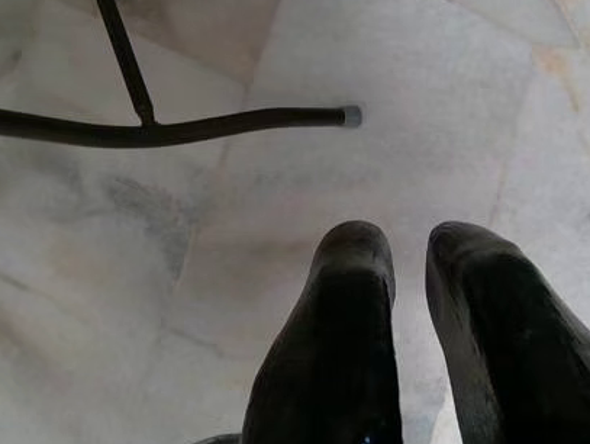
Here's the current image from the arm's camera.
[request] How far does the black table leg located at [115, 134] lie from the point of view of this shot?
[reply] 571 millimeters
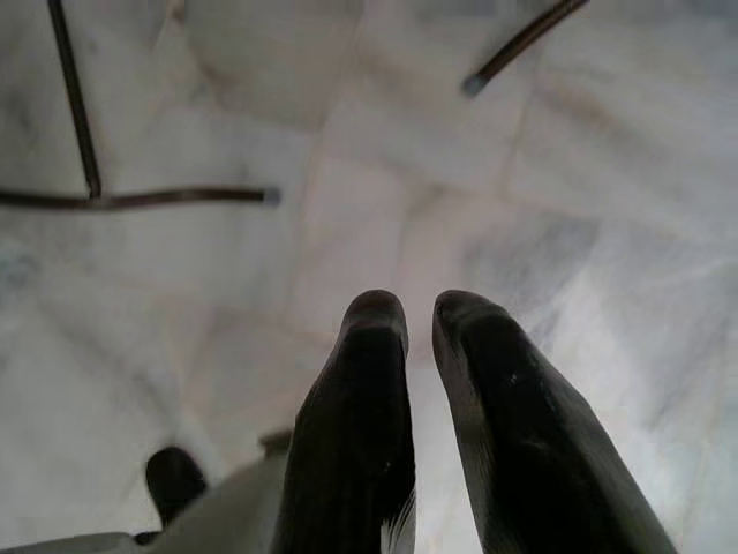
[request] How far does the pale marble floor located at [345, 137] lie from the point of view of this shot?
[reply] 713 millimeters
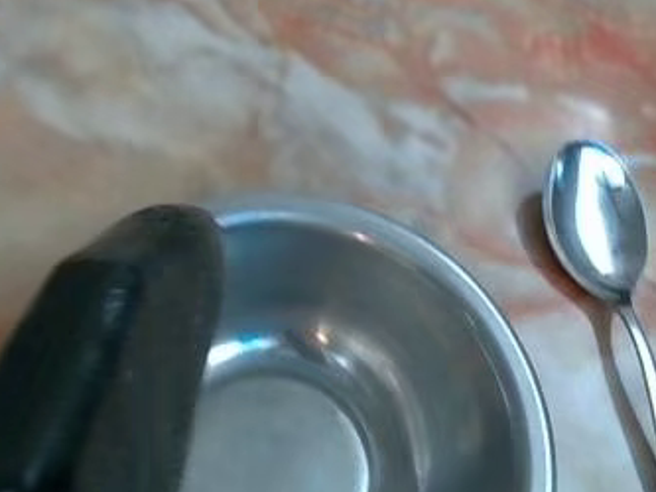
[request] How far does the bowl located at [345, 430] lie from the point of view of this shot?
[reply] 233 millimeters
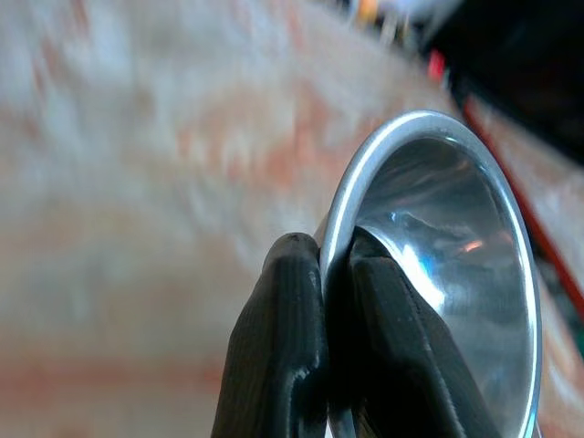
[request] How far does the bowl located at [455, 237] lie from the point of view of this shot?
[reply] 155 millimeters
